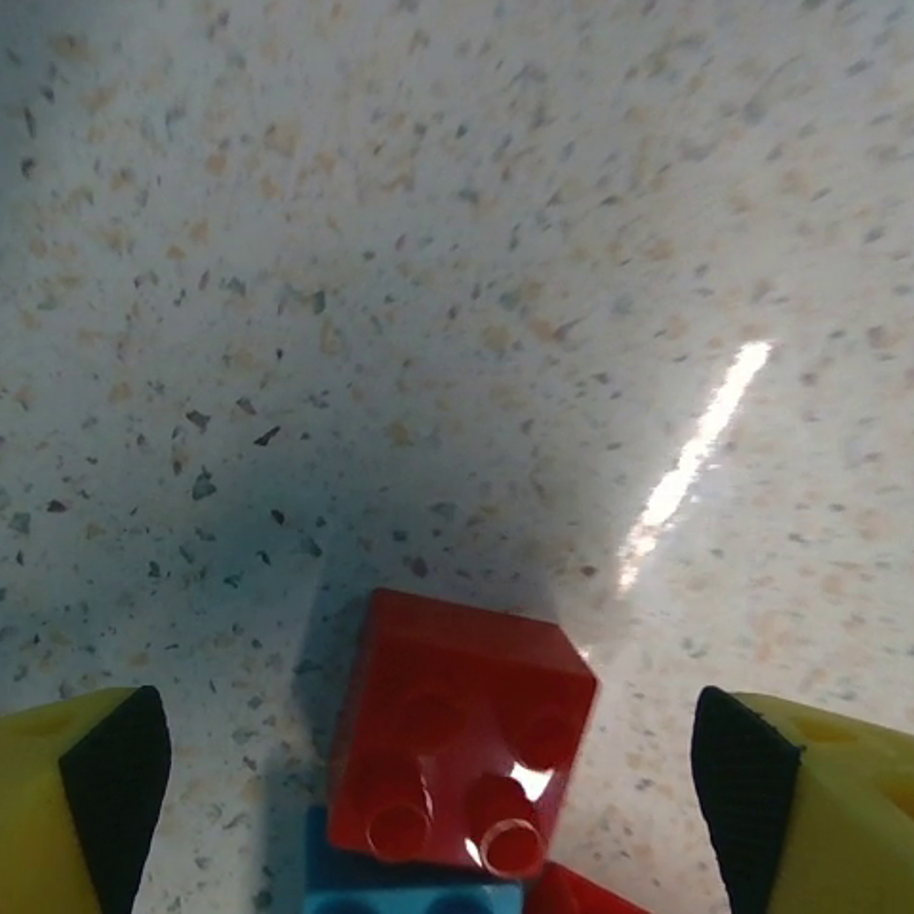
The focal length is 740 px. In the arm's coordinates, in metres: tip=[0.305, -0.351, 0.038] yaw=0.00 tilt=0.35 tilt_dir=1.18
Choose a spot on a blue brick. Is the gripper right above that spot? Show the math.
Blue brick: at (347, 884)
Going straight down, the gripper lands at: (425, 708)
Offset right in the picture ≈ -0.011 m
Offset up in the picture ≈ -0.027 m
Picture right, in the arm's axes = (cos(yaw), sin(yaw)) = (cos(0.00), sin(0.00)) = (1.000, 0.000)
Picture up, in the arm's axes = (-sin(yaw), cos(yaw)) = (0.000, 1.000)
Move = offset right × picture right + offset up × picture up = -0.011 × (1.000, 0.000) + (-0.027) × (0.000, 1.000) = (-0.011, -0.027) m
Goal = tip + move = (0.305, -0.351) + (-0.011, -0.027) = (0.294, -0.378) m
Length of the move = √((-0.011)² + (-0.027)²) = 0.029 m
Lined up (within 0.02 m)? 0.029 ≥ 0.02, so no
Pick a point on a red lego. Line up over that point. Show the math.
Red lego: at (469, 699)
Going straight down, the gripper lands at: (425, 708)
Offset right in the picture ≈ 0.006 m
Offset up in the picture ≈ 0.001 m
Picture right, in the arm's axes = (cos(yaw), sin(yaw)) = (cos(0.00), sin(0.00)) = (1.000, 0.000)
Picture up, in the arm's axes = (-sin(yaw), cos(yaw)) = (0.000, 1.000)
Move = offset right × picture right + offset up × picture up = 0.006 × (1.000, 0.000) + 0.001 × (0.000, 1.000) = (0.006, 0.001) m
Goal = tip + move = (0.305, -0.351) + (0.006, 0.001) = (0.311, -0.350) m
Length of the move = √(0.006² + 0.001²) = 0.006 m
Lined up to begin with (within 0.02 m)? 0.006 < 0.02, so yes
